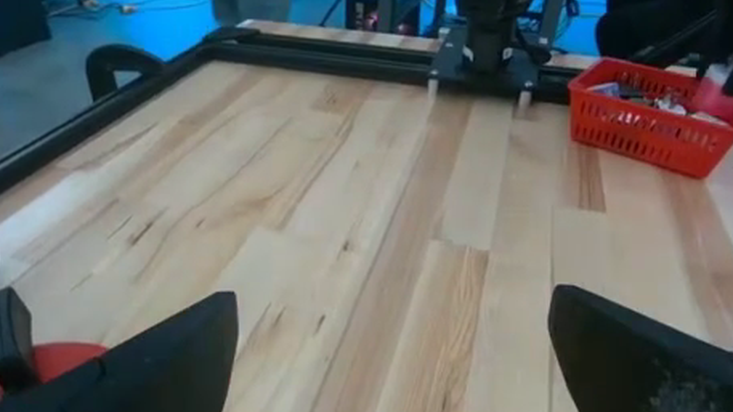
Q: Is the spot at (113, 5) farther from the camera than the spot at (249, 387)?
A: Yes.
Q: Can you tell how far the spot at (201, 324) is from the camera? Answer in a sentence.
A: Measured from the camera, the spot at (201, 324) is 85 millimetres away.
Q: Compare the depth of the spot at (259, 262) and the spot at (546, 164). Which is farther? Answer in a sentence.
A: Of the spot at (259, 262) and the spot at (546, 164), the one sitting further away is the spot at (546, 164).
